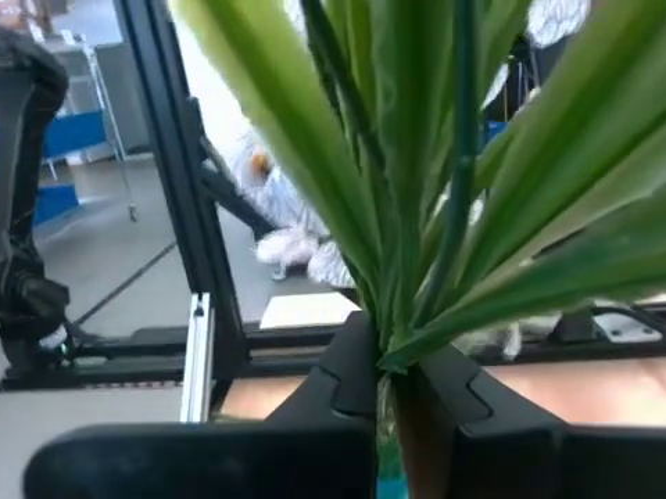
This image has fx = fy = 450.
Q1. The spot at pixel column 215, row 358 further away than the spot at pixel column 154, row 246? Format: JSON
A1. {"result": false}

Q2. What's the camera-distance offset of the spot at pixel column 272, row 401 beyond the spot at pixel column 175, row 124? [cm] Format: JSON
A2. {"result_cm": 6.3}

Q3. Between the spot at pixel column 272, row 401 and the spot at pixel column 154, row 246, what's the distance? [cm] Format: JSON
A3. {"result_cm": 335.9}

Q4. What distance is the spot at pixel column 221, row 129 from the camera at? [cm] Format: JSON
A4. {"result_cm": 40.8}

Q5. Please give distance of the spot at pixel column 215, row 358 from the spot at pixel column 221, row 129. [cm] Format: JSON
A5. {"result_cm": 23.6}

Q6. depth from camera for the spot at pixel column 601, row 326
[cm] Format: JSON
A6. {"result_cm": 45.9}

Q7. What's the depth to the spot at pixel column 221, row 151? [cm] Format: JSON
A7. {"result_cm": 41.1}

